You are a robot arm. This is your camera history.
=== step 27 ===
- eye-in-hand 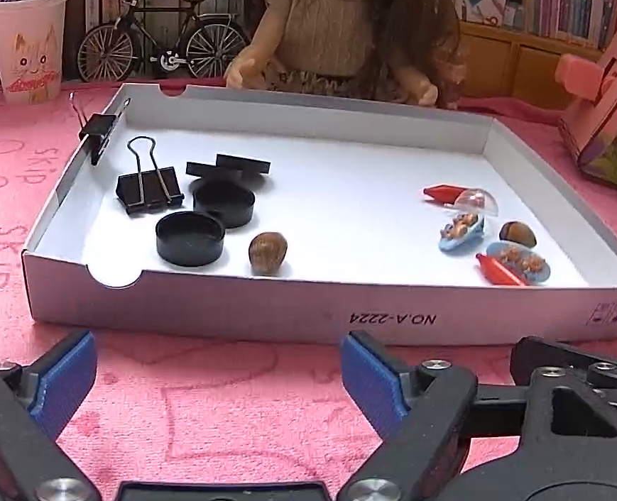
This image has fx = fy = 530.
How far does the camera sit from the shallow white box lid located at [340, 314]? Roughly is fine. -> around 0.21 m
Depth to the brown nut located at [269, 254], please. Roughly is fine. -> around 0.25 m
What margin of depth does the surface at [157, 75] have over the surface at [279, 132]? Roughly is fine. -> around 0.09 m
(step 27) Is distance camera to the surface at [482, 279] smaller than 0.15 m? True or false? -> false
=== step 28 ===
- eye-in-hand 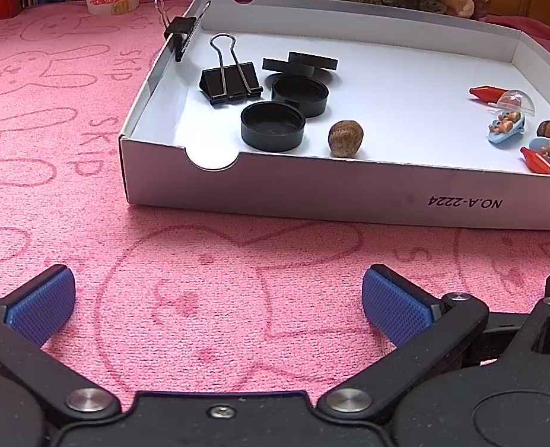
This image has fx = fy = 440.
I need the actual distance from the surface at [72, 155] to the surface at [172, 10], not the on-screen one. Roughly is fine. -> around 0.25 m
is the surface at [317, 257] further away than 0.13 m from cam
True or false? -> true
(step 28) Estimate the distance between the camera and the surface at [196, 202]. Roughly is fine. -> around 0.18 m
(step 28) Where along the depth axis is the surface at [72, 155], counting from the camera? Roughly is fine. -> around 0.21 m
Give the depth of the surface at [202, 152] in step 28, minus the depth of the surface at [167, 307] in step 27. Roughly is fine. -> -0.03 m
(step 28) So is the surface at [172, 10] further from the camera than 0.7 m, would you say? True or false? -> false
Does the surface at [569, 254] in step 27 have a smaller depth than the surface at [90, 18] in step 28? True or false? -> true
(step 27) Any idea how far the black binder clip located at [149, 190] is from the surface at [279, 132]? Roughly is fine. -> around 0.15 m
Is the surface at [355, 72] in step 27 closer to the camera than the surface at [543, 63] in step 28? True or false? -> false
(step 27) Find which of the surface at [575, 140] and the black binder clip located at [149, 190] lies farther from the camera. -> the surface at [575, 140]
